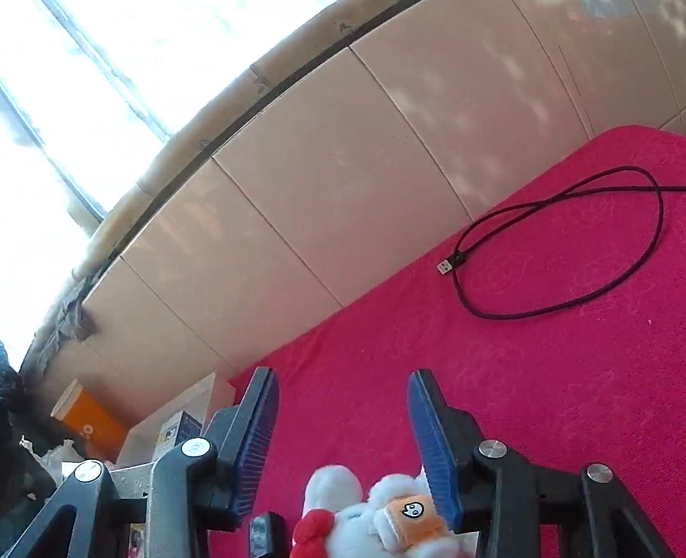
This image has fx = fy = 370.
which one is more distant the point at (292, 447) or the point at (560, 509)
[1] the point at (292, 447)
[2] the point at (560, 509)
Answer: 1
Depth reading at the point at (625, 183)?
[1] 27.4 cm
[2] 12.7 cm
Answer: 1
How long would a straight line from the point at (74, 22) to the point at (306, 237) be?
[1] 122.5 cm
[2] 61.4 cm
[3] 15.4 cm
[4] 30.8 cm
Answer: 2
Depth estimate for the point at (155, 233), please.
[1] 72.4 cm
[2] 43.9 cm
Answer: 2
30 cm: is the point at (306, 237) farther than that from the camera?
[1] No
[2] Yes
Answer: 2
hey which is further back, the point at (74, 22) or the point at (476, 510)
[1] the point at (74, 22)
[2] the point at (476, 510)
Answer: 1
